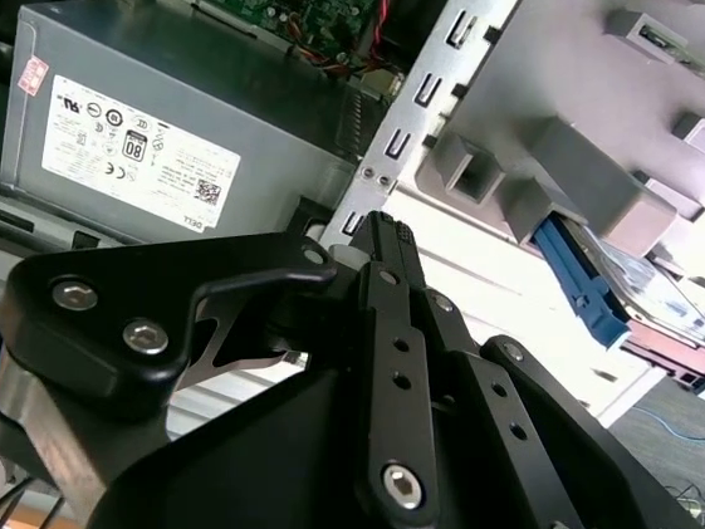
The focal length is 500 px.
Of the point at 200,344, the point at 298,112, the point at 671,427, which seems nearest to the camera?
the point at 200,344

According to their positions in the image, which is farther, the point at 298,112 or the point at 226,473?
the point at 298,112

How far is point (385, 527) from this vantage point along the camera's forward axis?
0.189 ft

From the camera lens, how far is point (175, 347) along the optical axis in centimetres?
7.4

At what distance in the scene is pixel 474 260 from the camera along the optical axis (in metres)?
0.41

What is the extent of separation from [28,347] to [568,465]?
0.315 feet

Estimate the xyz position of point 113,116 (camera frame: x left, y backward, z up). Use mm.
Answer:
(97, -200, 60)

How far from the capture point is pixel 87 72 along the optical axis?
192 millimetres

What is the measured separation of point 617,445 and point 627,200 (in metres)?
0.17

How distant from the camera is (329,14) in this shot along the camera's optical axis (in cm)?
30.5

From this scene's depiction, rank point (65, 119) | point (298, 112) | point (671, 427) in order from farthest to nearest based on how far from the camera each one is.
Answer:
point (671, 427) → point (298, 112) → point (65, 119)

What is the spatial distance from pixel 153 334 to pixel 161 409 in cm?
1.1

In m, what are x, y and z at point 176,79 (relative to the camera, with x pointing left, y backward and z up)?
(0.069, -0.193, 0.072)

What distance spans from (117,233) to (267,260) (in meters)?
0.15

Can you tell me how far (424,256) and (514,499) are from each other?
348mm

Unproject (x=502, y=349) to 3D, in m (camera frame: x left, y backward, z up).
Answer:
(-0.035, -0.115, -0.020)

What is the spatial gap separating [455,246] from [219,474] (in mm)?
362

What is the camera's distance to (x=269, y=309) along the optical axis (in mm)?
107

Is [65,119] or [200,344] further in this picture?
[65,119]

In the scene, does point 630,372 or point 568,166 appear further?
point 630,372

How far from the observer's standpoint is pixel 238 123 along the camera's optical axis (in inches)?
7.90

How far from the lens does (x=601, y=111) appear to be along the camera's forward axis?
0.34m

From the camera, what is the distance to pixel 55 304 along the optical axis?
7.1 centimetres
